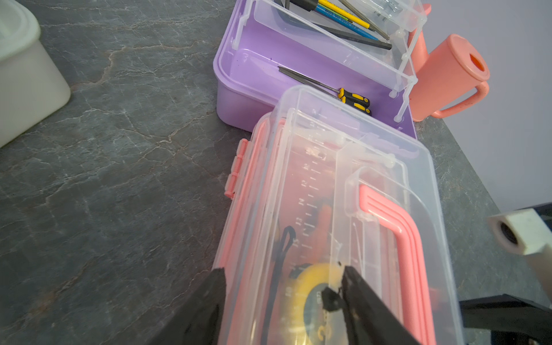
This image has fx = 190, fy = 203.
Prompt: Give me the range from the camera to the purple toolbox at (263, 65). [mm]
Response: Approximately 308 mm

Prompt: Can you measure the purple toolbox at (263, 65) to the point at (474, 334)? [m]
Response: Approximately 0.482 m

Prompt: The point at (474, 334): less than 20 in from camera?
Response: Yes

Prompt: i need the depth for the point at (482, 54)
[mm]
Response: Approximately 425 mm

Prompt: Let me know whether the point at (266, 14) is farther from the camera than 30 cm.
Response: No

